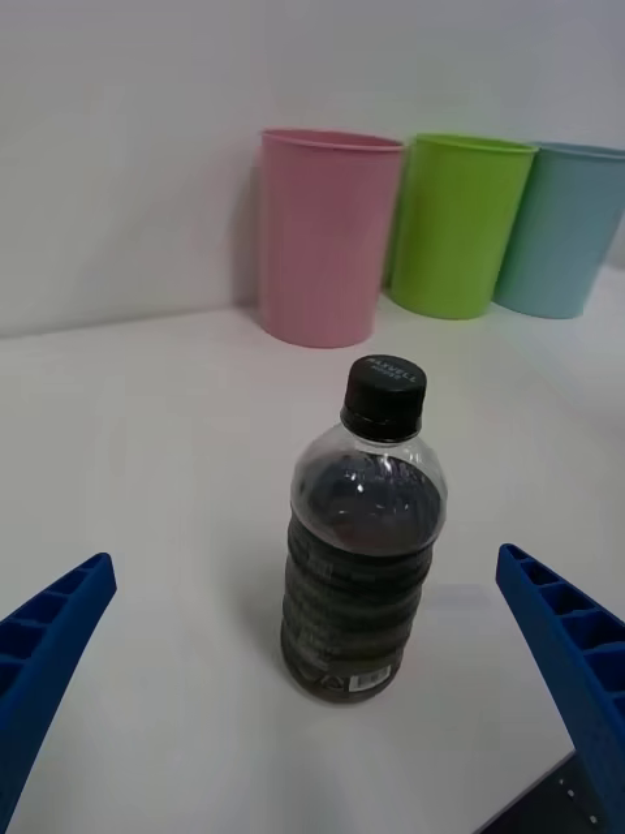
### How wide is the bottle, so I know how far to open the claw?
6.5 cm

### Checking: how far is the bottle from my camera right now?
20.3 cm

